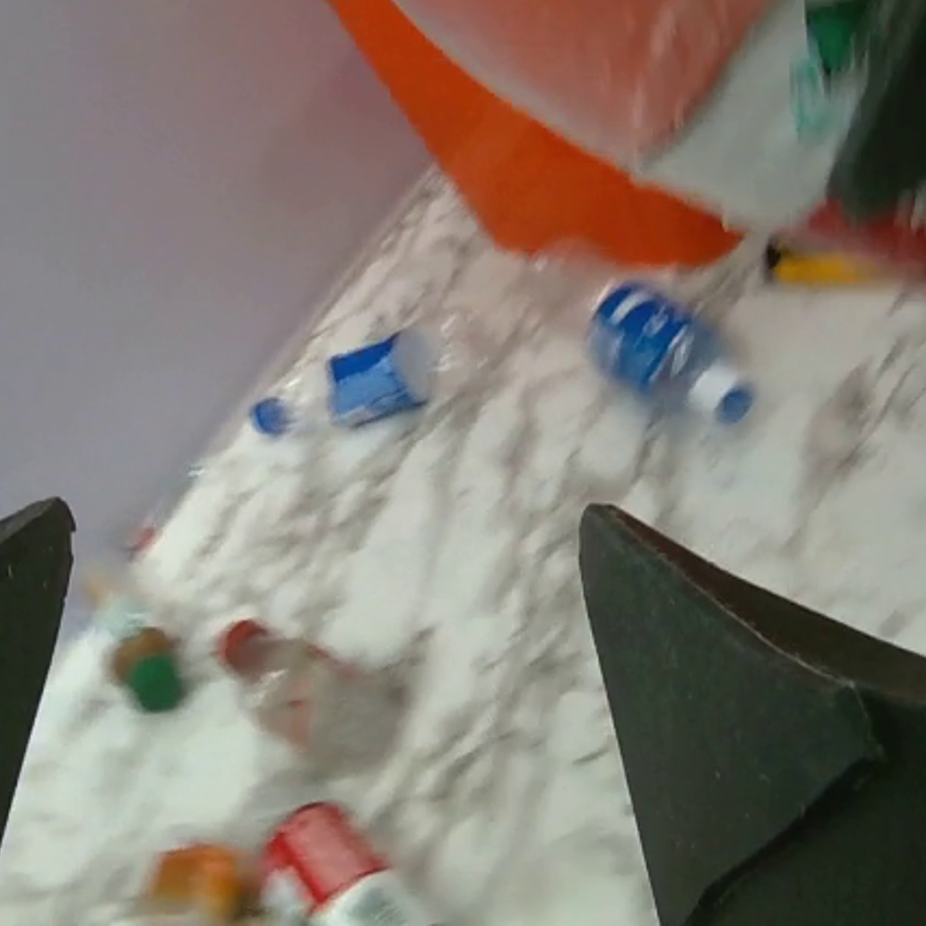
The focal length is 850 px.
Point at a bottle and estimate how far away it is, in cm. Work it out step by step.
Pixel: (335, 710)
Opposite edges: (284, 739), (325, 651)
Apparent span = sqrt((325 - 284)**2 + (739 - 651)**2) = 97 px
True span ~ 5.6 cm
Distance from the camera = focal length * true span / apparent span = 850 * 5.6 / 97 = 49.1 cm
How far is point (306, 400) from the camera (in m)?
0.774
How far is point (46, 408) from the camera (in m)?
0.727
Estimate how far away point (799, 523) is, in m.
0.463
